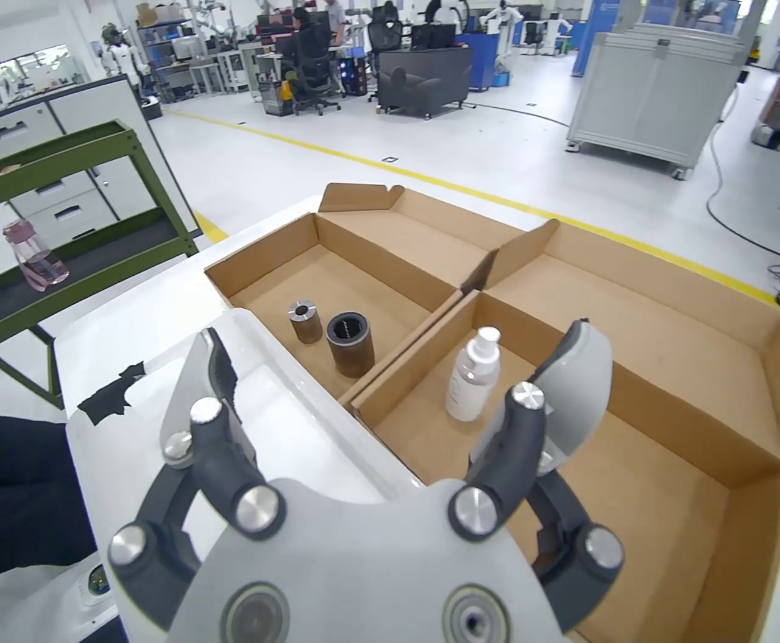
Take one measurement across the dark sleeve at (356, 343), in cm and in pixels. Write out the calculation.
True span ≈ 4.8 cm
Edge pixels: (331, 351), (372, 339)
Span in pixels = √((372 − 331)² + (351 − 339)²) = 43 px
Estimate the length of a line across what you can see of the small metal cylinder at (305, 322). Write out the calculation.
True span ≈ 5.8 cm
Edge pixels: (299, 303), (313, 343)
Span in pixels = √((313 − 299)² + (343 − 303)²) = 42 px
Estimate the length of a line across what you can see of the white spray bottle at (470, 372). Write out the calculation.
True span ≈ 4.0 cm
Edge pixels: (453, 368), (497, 379)
Span in pixels = √((497 − 453)² + (379 − 368)²) = 45 px
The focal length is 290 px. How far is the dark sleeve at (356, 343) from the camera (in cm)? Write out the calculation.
Depth = focal length × true span / span in pixels = 290 × 4.8 / 43 = 32.4 cm
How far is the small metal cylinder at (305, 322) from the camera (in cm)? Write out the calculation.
Depth = focal length × true span / span in pixels = 290 × 5.8 / 42 = 40.0 cm
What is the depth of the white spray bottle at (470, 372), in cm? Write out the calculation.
Depth = focal length × true span / span in pixels = 290 × 4.0 / 45 = 25.8 cm
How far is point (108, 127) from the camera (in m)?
0.874
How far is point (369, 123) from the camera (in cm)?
322.3
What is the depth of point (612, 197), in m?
1.759
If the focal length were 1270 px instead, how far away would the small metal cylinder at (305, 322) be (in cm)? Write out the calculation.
Depth = focal length × true span / span in pixels = 1270 × 5.8 / 42 = 175.4 cm
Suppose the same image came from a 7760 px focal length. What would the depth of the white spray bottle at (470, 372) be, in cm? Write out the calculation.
Depth = focal length × true span / span in pixels = 7760 × 4.0 / 45 = 689.8 cm
